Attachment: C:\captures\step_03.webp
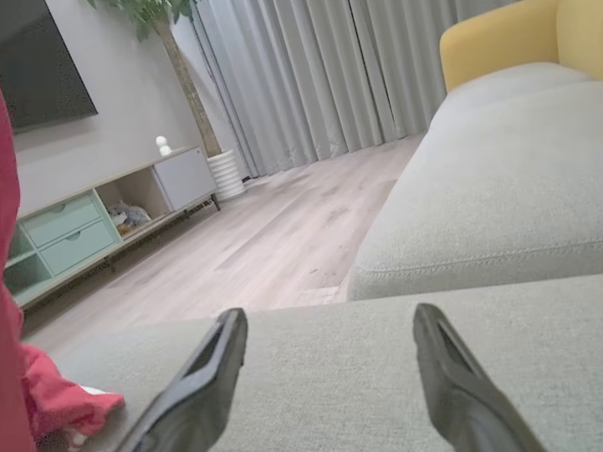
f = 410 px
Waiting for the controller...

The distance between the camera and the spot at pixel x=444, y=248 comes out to 19.9 inches.
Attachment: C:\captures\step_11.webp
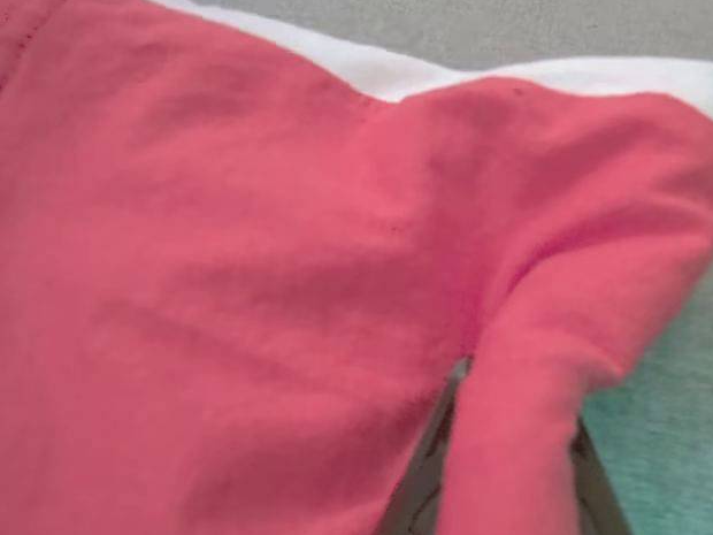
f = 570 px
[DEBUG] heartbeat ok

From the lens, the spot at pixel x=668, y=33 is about 7.2 inches away.
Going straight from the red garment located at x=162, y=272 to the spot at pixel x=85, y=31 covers 3.5 inches.
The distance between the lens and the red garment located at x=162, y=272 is 5.0 inches.
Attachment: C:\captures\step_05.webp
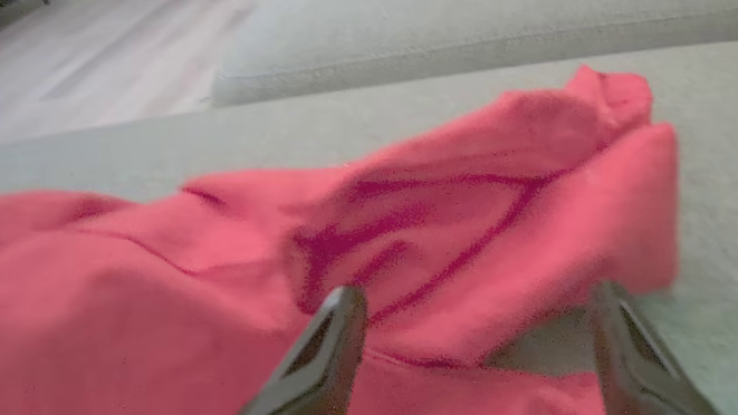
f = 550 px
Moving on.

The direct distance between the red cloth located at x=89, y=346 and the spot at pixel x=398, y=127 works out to 7.2 inches.
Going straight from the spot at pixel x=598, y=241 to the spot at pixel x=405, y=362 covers 2.2 inches.
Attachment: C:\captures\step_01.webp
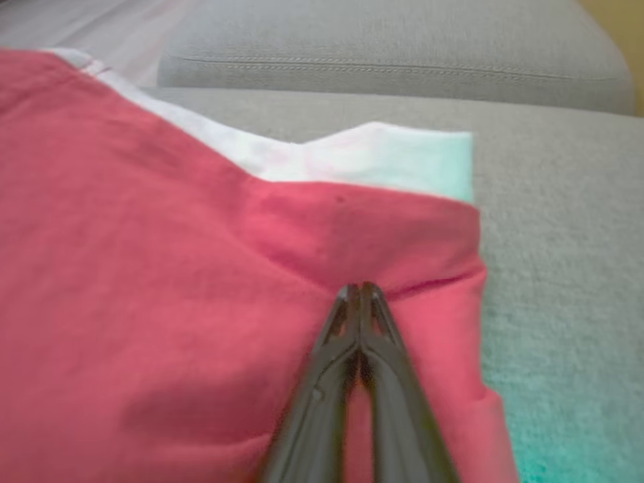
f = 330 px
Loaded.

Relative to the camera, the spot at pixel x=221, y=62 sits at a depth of 14.5 inches.
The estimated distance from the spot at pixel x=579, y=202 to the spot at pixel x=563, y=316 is 2.5 inches.
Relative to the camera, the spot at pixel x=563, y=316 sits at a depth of 3.8 inches.
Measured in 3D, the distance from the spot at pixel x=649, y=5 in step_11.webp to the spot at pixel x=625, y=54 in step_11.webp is 1.5 inches.
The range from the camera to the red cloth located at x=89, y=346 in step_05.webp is 5.2 inches.
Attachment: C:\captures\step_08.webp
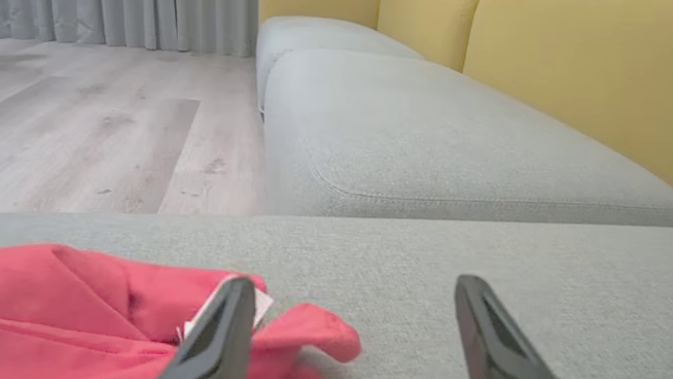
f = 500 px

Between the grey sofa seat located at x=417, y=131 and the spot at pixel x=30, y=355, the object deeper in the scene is the grey sofa seat located at x=417, y=131.
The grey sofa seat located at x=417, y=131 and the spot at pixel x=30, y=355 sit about 24.5 inches from each other.
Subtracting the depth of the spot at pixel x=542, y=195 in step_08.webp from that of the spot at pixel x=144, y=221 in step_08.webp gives -9.7 inches.
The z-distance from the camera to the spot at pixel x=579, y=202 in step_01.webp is 5.2 inches.
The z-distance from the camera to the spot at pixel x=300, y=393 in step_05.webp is 3.4 inches.
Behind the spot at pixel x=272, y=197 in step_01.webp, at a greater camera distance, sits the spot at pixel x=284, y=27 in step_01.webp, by 9.3 inches.
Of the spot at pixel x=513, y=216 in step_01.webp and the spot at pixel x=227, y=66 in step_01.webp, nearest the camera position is the spot at pixel x=513, y=216 in step_01.webp.
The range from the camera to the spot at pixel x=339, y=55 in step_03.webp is 142.1 inches.
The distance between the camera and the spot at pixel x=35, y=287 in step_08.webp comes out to 7.4 inches.
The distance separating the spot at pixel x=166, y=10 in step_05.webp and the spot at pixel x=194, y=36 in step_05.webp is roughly 18.4 inches.
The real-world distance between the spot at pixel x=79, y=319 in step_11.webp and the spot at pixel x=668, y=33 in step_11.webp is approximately 7.5 inches.
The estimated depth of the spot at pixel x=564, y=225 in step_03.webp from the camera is 17.7 inches.
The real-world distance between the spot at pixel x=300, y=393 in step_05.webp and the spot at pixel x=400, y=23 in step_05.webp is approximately 18.6 inches.
